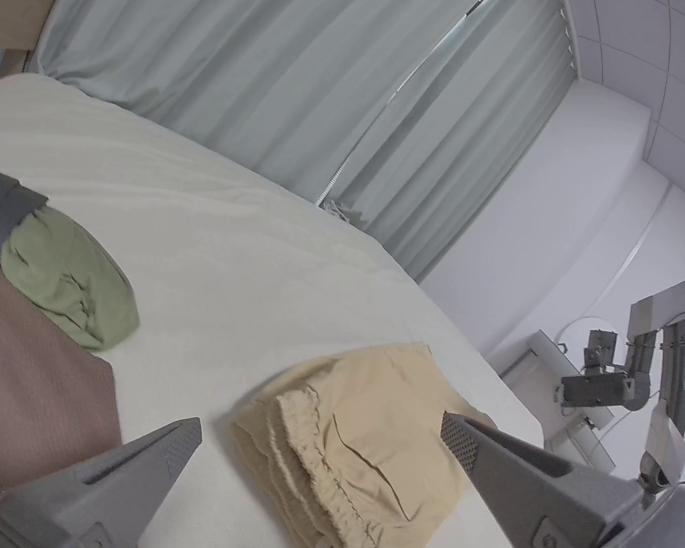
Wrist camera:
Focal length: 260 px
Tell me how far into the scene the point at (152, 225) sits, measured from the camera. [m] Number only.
0.287

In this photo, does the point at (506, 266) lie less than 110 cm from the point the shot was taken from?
No.

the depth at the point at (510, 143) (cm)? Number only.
176.0

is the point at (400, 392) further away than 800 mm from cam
No.

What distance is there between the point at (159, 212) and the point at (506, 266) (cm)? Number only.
232.0

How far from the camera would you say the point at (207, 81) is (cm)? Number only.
77.1

